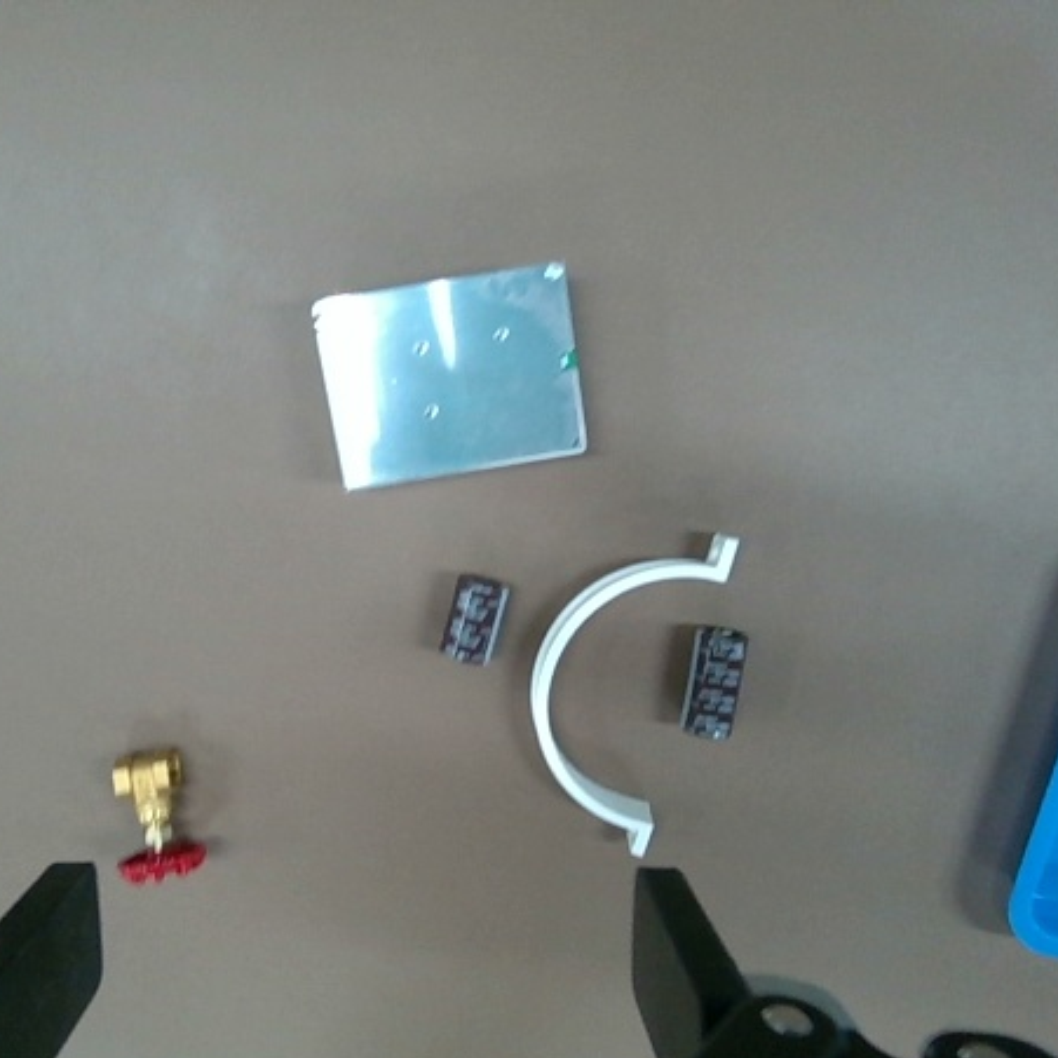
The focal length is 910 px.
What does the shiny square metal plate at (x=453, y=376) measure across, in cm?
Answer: About 13.0 centimetres.
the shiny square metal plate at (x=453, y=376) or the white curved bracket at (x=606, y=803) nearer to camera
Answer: The shiny square metal plate is in front.
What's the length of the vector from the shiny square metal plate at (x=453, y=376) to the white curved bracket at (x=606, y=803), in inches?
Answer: Roughly 10.6 inches.
